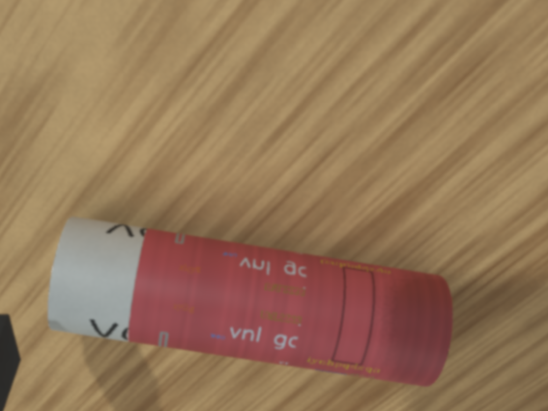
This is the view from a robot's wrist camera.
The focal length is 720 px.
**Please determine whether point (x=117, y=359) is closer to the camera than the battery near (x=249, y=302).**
no

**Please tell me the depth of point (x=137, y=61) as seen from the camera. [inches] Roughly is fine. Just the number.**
5

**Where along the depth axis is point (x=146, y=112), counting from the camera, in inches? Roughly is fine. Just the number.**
5

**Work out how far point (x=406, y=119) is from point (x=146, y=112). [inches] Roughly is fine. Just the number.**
2

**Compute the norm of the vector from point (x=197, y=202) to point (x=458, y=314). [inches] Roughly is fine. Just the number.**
2

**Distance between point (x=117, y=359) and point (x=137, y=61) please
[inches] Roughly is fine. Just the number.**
3

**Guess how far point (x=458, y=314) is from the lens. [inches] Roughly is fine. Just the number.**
6

